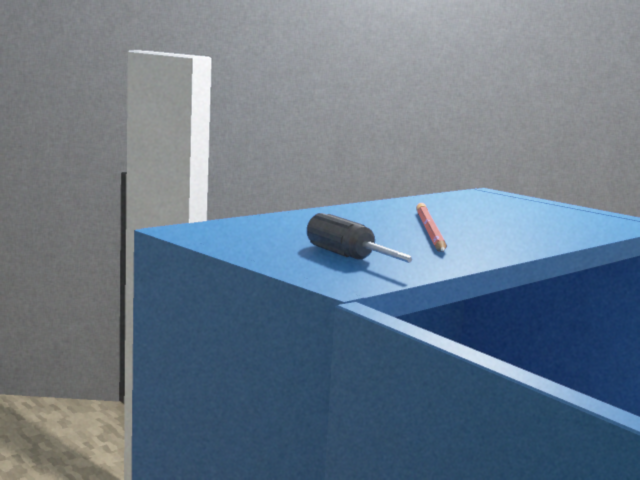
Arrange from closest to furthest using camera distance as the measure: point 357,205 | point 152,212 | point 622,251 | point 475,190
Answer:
1. point 622,251
2. point 357,205
3. point 475,190
4. point 152,212

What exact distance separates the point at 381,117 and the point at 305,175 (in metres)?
0.351

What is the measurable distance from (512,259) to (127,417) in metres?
2.393

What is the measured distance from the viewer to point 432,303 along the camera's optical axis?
0.531 metres

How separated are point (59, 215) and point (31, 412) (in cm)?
75.2

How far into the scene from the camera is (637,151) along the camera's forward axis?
335.2 cm

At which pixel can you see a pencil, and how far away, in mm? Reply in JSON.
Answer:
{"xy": [431, 227], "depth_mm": 643}

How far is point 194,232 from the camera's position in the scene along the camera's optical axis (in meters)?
0.622

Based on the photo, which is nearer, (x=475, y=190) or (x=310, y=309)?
(x=310, y=309)

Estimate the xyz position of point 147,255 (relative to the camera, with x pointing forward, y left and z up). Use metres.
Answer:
(0.609, 0.114, -0.010)

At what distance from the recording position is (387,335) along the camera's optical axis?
1.450 ft

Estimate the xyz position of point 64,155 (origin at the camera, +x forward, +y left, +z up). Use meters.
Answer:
(3.406, 0.949, 0.314)

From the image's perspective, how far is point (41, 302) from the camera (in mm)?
3532

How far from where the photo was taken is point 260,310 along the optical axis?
52.8cm

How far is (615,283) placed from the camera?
777 mm

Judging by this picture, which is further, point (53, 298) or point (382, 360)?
point (53, 298)

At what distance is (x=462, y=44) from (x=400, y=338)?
298.4 centimetres

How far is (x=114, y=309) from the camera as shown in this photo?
3.531 m
